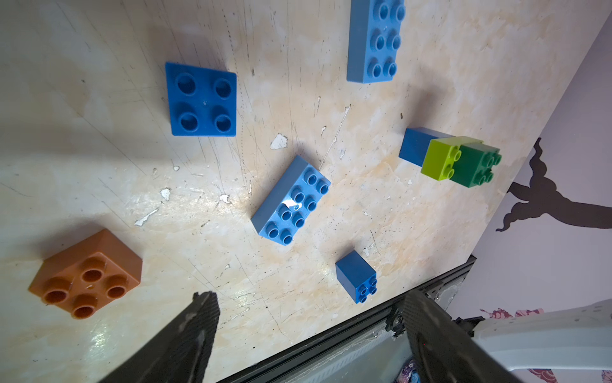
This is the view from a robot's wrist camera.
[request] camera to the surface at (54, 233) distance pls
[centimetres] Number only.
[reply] 11
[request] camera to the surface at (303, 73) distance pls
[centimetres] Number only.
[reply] 15
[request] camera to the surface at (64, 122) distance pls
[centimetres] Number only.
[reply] 10
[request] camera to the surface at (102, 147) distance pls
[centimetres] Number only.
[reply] 11
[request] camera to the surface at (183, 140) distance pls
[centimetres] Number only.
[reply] 13
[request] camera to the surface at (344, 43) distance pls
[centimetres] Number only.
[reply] 16
